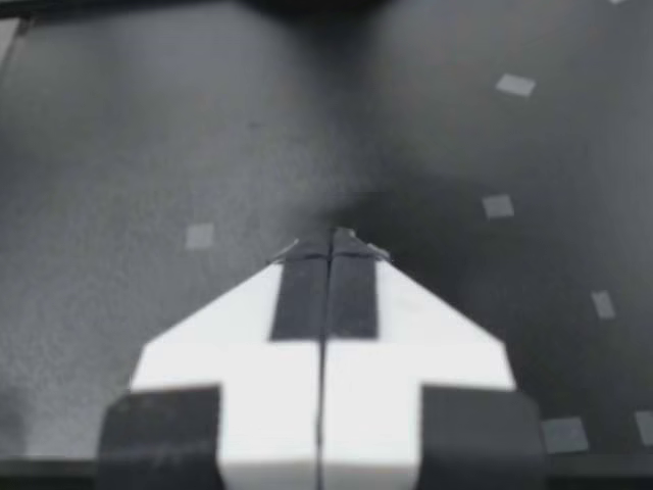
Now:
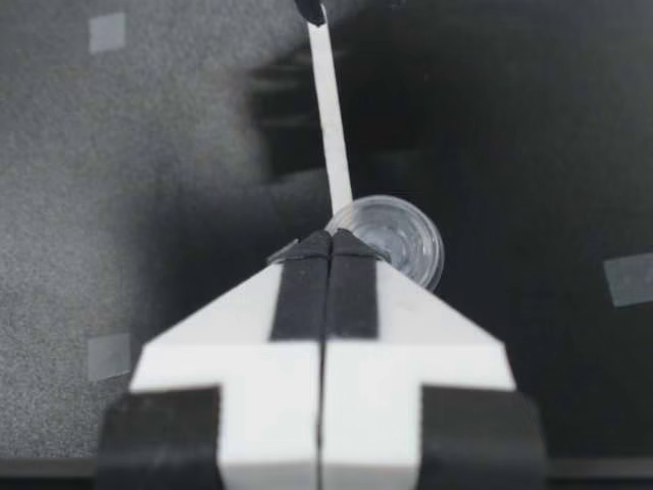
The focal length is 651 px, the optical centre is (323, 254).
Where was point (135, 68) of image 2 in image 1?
[219, 260]
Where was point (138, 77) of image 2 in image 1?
[221, 266]
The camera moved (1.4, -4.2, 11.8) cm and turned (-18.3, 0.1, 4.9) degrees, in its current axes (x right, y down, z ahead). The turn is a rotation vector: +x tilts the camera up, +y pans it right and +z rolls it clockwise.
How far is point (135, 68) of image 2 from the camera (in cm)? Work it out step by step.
Match in image 1: (219, 260)
Lens distortion: small
Corrected for the turn = (219, 260) rotated by (18.3, -0.1, -4.9) degrees = (205, 55)
Disparity in x = 205 - 135 = 70 px
Pixels from centre = 205 - 323 = -118 px
Depth = (focal length * move right - pixels from centre * move ahead) / disparity = (651 * 1.4 - (-118) * 11.8) / 70 = (911.4 - (-1392.4)) / 70 = 2303.8 / 70 = 32.9 cm
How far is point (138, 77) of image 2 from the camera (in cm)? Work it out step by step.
Match in image 1: (221, 266)
Lens distortion: small
Corrected for the turn = (221, 266) rotated by (18.3, -0.1, -4.9) degrees = (207, 62)
Disparity in x = 207 - 138 = 69 px
Pixels from centre = 207 - 323 = -116 px
Depth = (focal length * move right - pixels from centre * move ahead) / disparity = (651 * 1.4 - (-116) * 11.8) / 69 = (911.4 - (-1368.8)) / 69 = 2280.2 / 69 = 33.0 cm
